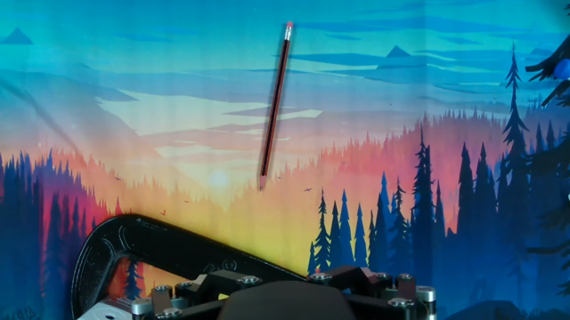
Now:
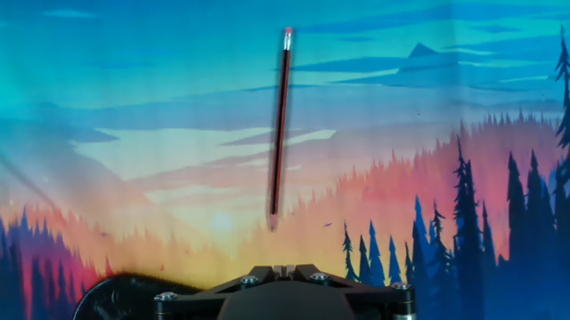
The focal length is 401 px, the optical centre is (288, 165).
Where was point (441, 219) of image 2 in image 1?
[402, 193]
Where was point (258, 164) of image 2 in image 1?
[254, 133]
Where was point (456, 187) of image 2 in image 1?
[416, 167]
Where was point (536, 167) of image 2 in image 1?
[485, 157]
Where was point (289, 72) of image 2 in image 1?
[287, 59]
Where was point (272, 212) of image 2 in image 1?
[262, 175]
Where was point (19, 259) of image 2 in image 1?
[40, 194]
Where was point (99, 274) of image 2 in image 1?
[109, 212]
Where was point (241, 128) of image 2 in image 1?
[243, 101]
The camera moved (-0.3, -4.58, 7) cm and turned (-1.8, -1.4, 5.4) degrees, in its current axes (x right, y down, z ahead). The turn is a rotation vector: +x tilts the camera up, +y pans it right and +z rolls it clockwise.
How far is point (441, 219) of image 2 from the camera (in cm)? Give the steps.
In image 1: (402, 193)
Lens distortion: small
Corrected for the turn = (402, 193) rotated by (1.8, 1.4, -5.4) degrees = (414, 169)
Shift in y = 169 − 219 = -50 px
Pixels from centre = 169 − 165 = 4 px
Depth = (focal length × move down − pixels from centre × move ahead) / shift = (401 × (-4.58) − 4 × 7) / (-50) = (-1836.58 − 28) / (-50) = -1864.58 / (-50) = 37.3 cm
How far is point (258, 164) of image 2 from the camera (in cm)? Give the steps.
In image 1: (254, 133)
Lens distortion: small
Corrected for the turn = (254, 133) rotated by (1.8, 1.4, -5.4) degrees = (260, 123)
Shift in y = 123 − 164 = -41 px
Pixels from centre = 123 − 165 = -42 px
Depth = (focal length × move down − pixels from centre × move ahead) / shift = (401 × (-4.58) − (-42) × 7) / (-41) = (-1836.58 − (-294)) / (-41) = -1542.58 / (-41) = 37.6 cm
